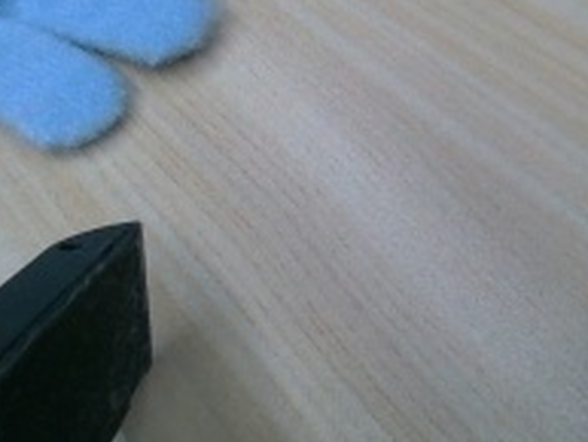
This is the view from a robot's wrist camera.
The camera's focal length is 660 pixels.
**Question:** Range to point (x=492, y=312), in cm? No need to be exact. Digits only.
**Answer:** 10

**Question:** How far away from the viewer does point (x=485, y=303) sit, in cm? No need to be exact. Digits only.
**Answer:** 10

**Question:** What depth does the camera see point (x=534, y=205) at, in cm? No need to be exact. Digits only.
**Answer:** 11

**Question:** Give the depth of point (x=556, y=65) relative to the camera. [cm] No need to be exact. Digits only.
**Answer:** 12

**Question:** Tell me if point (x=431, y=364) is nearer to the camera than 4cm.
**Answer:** no

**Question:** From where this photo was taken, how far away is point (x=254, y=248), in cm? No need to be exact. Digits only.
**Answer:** 11

